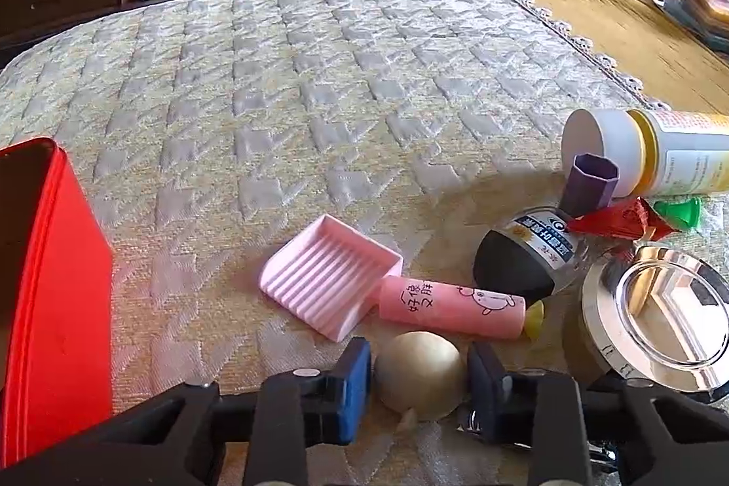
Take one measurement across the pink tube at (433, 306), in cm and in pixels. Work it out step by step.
Physical span ≈ 5.6 cm
Edges: (372, 296), (526, 322)
Apparent span = sqrt((526 - 372)^2 + (322 - 296)^2) = 156 px
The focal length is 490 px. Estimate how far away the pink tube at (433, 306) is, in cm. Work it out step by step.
Distance = focal length * physical span / apparent span = 490 * 5.6 / 156 = 17.6 cm
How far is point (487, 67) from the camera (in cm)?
33.5
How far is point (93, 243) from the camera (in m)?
0.17
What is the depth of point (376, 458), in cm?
14.6
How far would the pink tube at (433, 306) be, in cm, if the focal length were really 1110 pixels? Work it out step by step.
Distance = focal length * physical span / apparent span = 1110 * 5.6 / 156 = 39.8 cm
